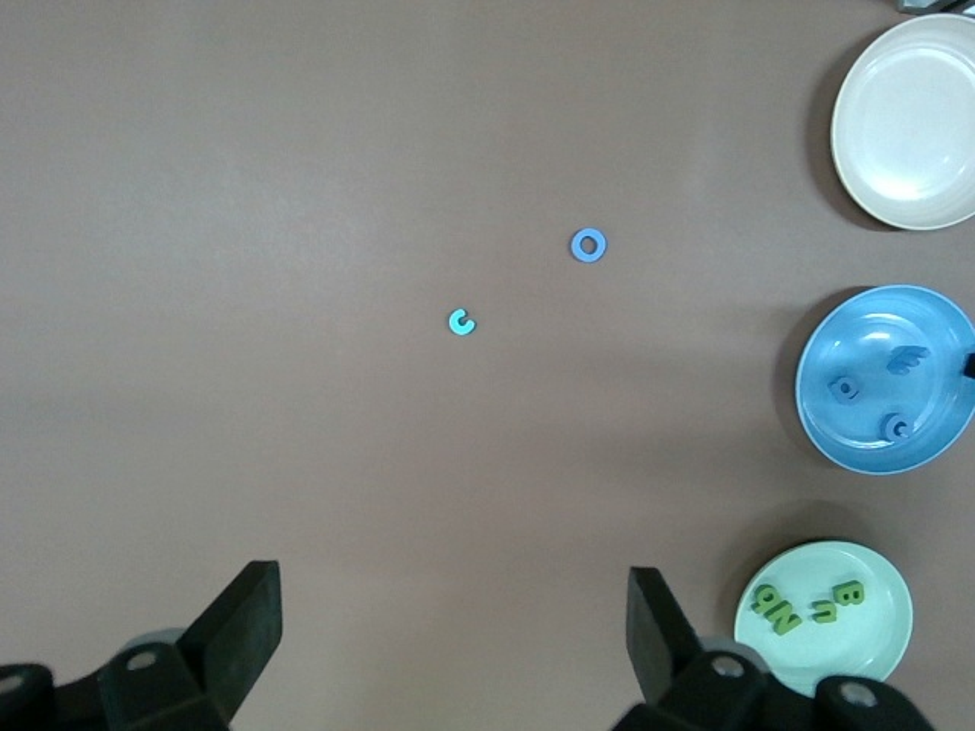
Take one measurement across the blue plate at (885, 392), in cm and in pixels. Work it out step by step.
True size ≈ 19.7 cm
Edge pixels: (885, 287), (885, 474)
Size in the image = 474 − 287 = 187 px
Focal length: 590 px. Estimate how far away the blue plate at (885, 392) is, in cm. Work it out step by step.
Depth = focal length × true size / size in the image = 590 × 19.7 / 187 = 62.2 cm
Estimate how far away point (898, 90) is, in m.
0.582
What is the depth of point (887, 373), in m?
0.620
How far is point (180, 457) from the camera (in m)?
0.608
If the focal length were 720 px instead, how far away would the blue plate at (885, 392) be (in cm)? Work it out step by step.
Depth = focal length × true size / size in the image = 720 × 19.7 / 187 = 75.9 cm
